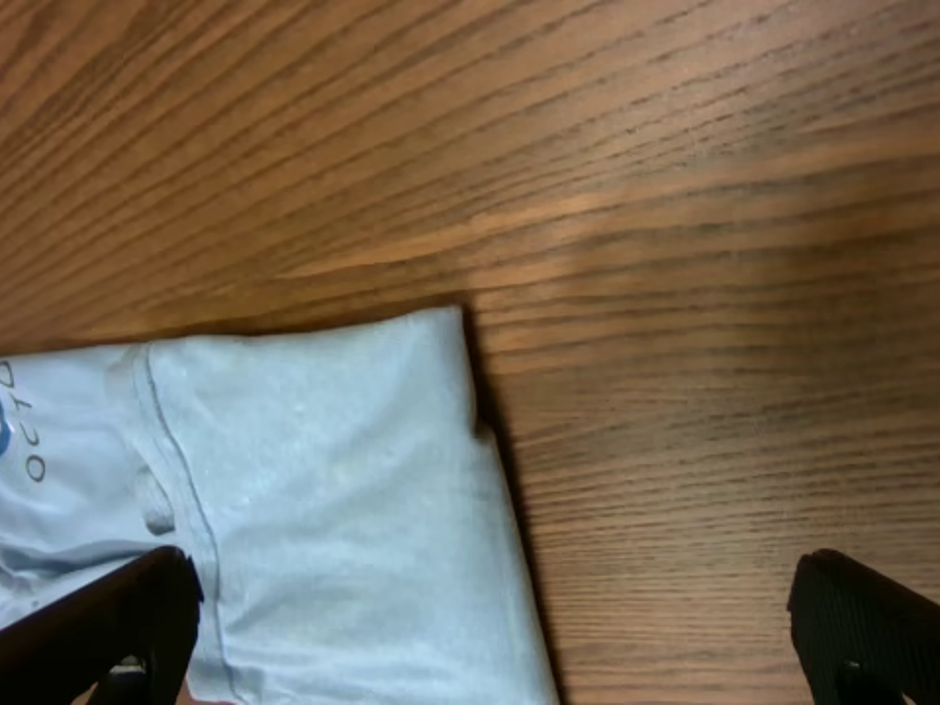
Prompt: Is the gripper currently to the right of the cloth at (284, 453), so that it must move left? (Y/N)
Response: Y

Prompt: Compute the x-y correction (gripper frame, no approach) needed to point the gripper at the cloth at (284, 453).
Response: left 3.2 inches and down 2.6 inches

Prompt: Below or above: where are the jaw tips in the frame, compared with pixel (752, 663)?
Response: above

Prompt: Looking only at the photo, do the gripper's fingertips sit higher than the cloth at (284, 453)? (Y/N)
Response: N

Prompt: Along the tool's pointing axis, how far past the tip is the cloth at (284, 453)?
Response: roughly 5.3 inches

